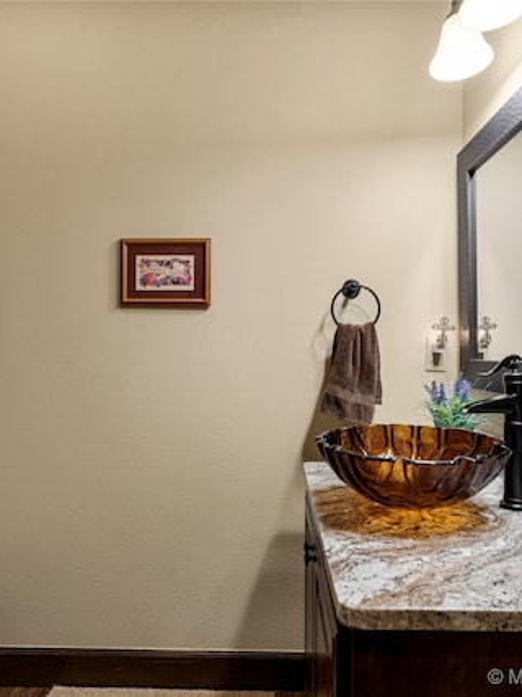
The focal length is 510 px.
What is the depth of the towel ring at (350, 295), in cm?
179.7
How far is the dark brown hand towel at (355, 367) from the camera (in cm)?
171.3
